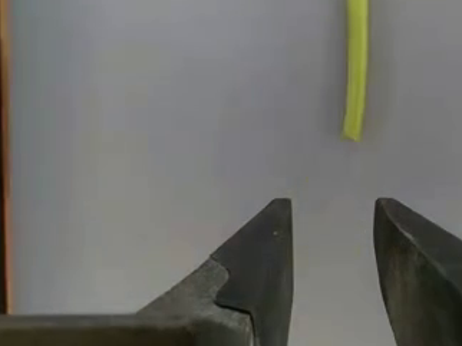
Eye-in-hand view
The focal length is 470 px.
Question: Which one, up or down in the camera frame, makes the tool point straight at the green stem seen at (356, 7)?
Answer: Up

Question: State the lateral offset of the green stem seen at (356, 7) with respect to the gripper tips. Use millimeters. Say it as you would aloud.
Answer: Right: four millimetres

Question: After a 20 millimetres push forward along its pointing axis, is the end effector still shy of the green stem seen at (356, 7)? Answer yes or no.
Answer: No

